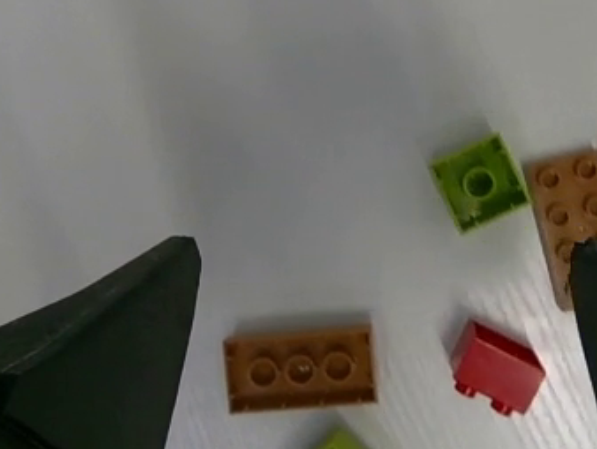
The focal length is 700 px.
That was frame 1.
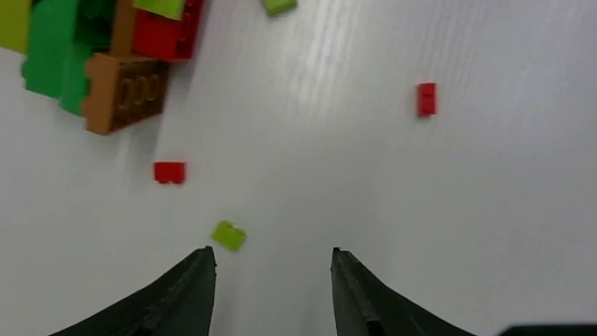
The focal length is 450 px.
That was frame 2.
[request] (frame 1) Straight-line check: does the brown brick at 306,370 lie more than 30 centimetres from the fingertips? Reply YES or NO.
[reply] NO
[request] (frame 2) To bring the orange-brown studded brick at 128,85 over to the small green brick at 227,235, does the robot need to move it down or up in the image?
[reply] Down
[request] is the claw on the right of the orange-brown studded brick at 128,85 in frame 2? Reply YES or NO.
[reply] YES
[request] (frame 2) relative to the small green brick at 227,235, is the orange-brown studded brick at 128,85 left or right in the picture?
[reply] Left
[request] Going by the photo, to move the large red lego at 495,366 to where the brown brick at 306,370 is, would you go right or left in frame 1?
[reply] Left
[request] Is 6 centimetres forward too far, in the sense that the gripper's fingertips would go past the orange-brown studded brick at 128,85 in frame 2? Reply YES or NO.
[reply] NO
